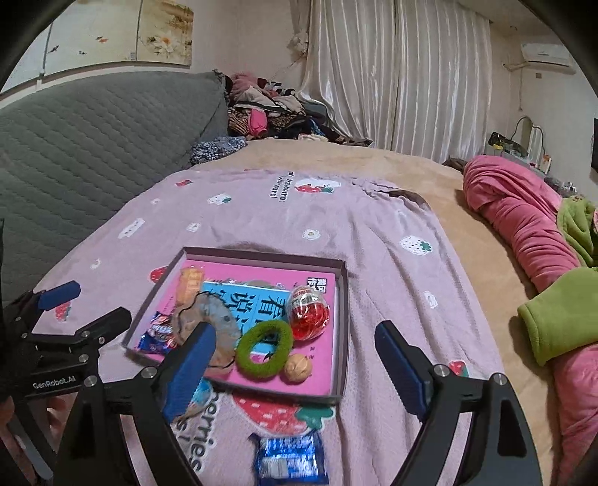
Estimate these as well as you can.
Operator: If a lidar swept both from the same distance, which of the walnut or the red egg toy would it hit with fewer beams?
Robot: the walnut
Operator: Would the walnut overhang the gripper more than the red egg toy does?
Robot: no
